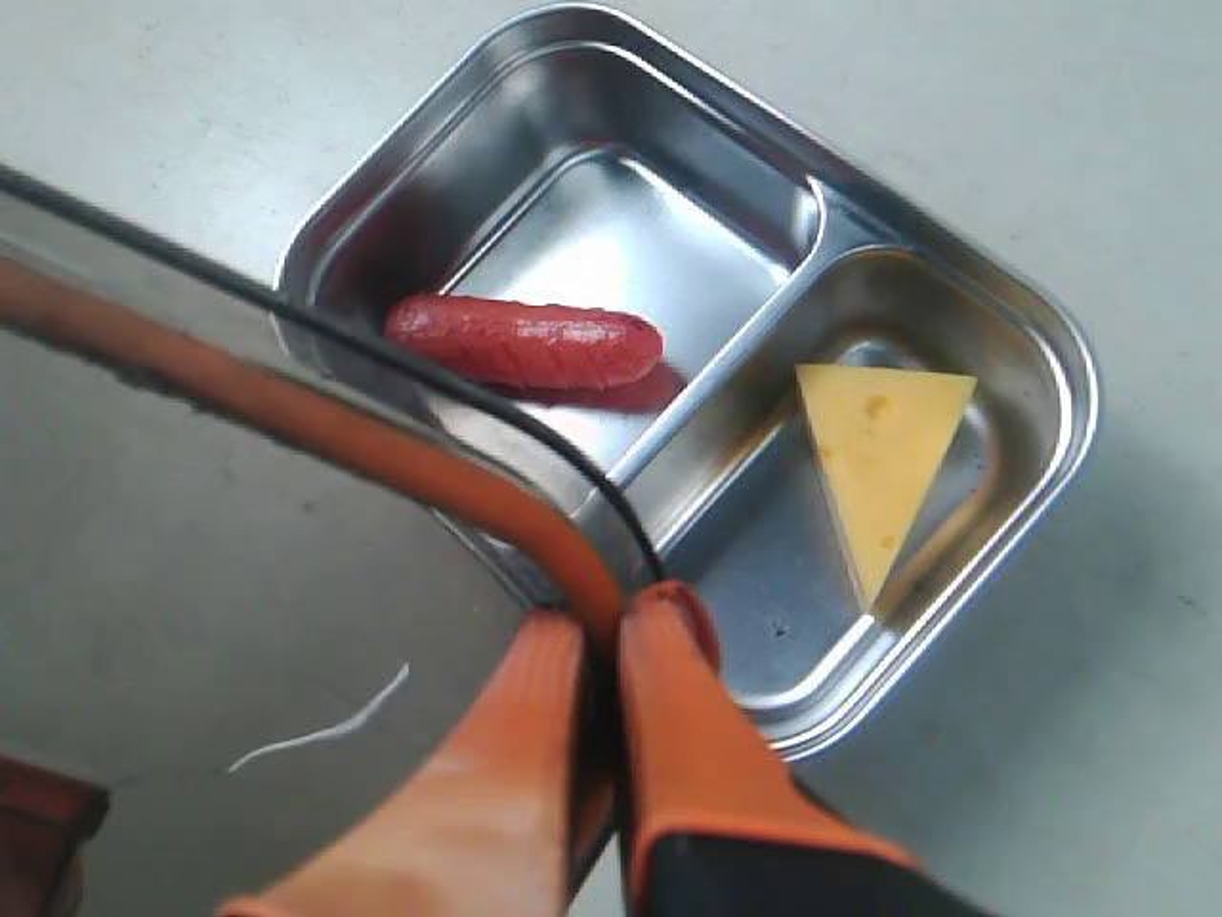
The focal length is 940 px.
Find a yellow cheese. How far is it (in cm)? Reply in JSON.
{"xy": [877, 449], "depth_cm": 27.0}
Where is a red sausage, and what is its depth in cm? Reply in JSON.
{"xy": [524, 346], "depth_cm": 31.1}
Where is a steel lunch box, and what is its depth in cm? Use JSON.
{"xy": [1033, 335], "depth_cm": 25.0}
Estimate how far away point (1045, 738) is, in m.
0.271
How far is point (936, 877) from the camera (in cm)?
26.6
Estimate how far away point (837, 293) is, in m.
0.285
